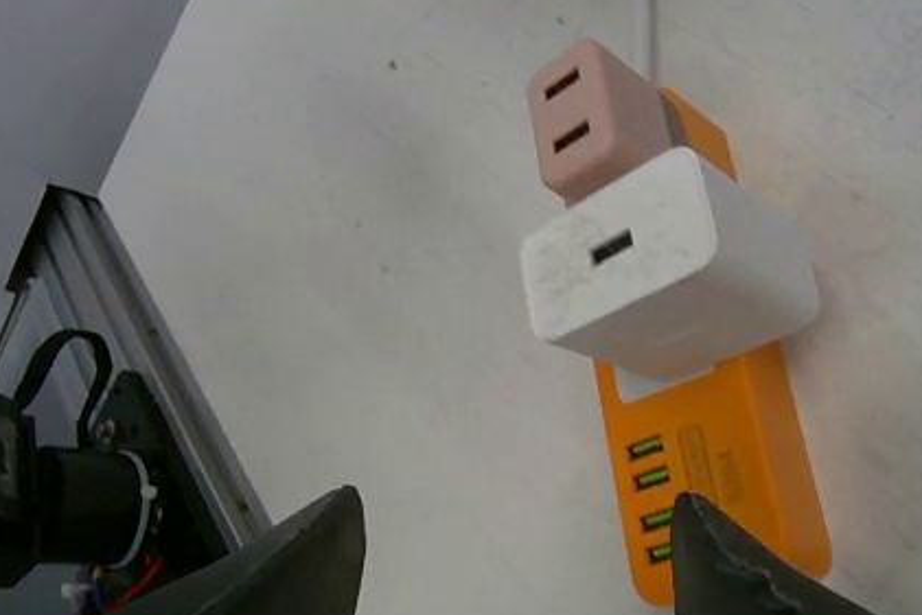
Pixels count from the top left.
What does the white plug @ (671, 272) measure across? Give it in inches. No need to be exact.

3 in.

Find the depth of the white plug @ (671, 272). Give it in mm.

190 mm.

